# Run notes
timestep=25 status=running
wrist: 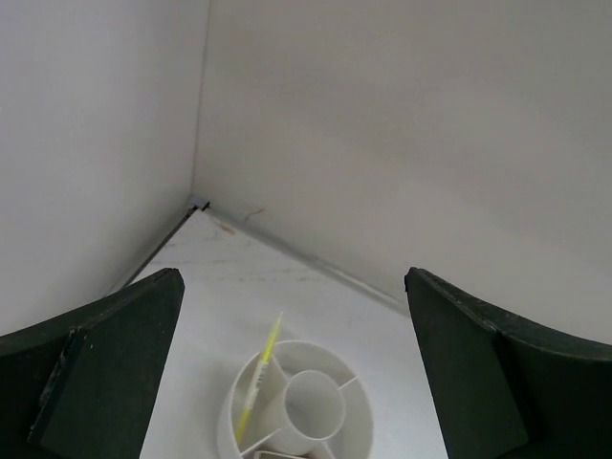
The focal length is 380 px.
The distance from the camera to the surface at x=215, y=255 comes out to 0.555 m.
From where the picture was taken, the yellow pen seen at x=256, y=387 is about 0.355 m away.
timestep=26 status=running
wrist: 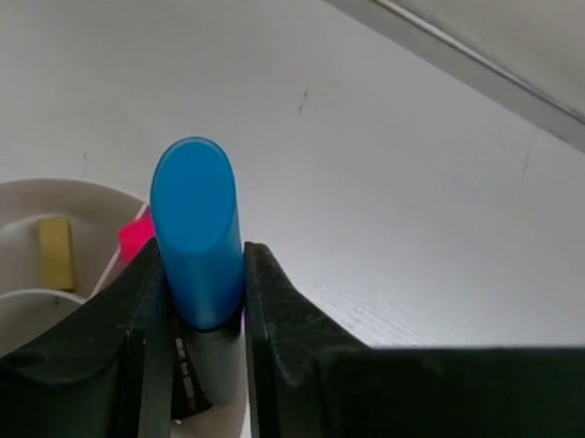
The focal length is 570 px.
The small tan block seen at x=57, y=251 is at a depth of 0.246 m.
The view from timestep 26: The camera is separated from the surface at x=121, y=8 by 0.318 m.
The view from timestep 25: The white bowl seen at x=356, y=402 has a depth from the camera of 0.390 m.
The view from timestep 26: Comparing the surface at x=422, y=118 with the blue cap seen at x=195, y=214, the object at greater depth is the surface at x=422, y=118.
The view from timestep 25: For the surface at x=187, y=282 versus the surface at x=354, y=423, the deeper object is the surface at x=187, y=282.
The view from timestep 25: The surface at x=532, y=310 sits 0.557 m from the camera.
